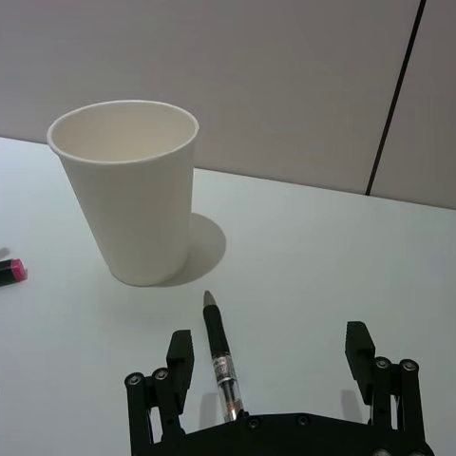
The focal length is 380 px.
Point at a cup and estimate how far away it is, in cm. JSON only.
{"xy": [124, 151], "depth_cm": 28.1}
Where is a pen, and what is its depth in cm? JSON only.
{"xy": [230, 398], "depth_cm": 21.6}
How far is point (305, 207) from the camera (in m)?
0.378
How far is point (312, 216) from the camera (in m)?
0.368
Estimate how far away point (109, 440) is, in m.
0.209
